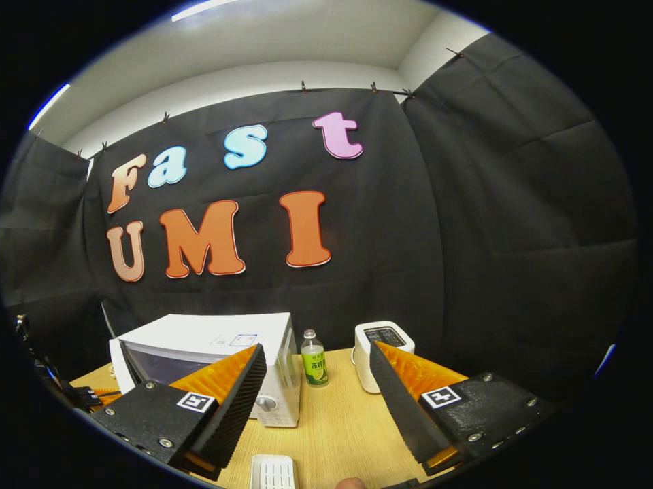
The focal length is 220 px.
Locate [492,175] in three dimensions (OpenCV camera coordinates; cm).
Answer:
(60.2, -28.5, 57.9)

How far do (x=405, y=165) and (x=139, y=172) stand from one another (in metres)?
1.270

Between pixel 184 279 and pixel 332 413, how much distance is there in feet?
2.524

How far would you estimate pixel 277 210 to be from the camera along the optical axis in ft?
2.620

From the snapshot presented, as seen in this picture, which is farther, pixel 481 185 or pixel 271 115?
pixel 271 115

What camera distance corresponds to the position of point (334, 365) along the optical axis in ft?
2.050

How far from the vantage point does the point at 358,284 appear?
814 millimetres

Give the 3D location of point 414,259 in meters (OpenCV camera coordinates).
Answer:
(0.360, 0.069, 0.833)

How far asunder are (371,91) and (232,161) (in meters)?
0.847

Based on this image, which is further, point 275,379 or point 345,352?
point 345,352

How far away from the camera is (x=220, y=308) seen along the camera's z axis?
29.89 inches

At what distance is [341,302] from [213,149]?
919 millimetres

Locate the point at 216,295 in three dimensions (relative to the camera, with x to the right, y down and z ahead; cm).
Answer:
(-43.3, 22.7, 76.0)

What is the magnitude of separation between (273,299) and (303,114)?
92.4 centimetres

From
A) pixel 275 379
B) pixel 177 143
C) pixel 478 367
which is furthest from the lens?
pixel 177 143

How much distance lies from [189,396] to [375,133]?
1.071 meters

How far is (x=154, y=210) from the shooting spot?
73.1 cm

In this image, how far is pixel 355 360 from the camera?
60.2cm

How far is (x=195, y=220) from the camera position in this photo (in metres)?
0.761

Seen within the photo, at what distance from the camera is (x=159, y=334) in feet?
1.239

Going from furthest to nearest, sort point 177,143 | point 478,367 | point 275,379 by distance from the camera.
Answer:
point 177,143, point 478,367, point 275,379

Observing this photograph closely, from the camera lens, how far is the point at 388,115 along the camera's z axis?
0.872m

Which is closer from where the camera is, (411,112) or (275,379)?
(275,379)
